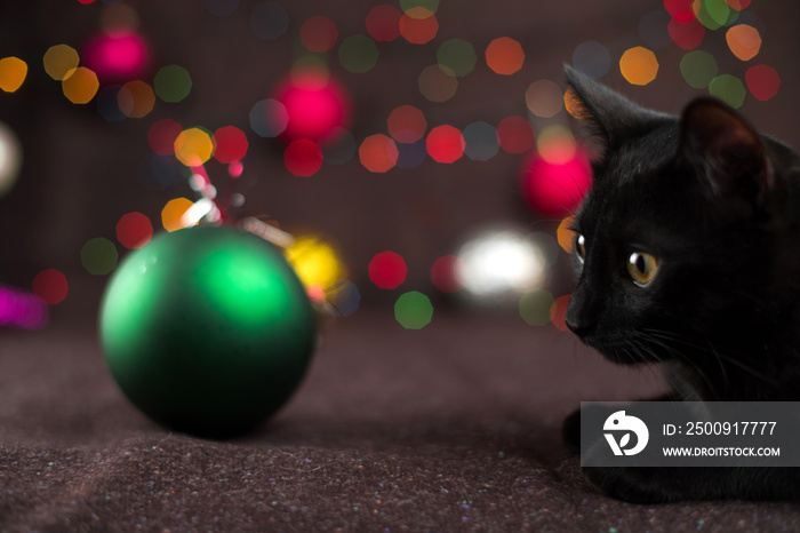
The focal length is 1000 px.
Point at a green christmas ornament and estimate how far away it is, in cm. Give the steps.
Position in the image: (207, 329)
Edges: (111, 281), (301, 378)
Size in the image = sqrt((301 - 111)^2 + (378 - 281)^2) = 213 px
Actual size: about 7.4 cm
Distance from the camera = focal length * actual size / size in the image = 1000 * 7.4 / 213 = 34.7 cm
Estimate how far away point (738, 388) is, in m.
0.292
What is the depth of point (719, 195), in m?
0.277
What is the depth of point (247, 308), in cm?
34.7
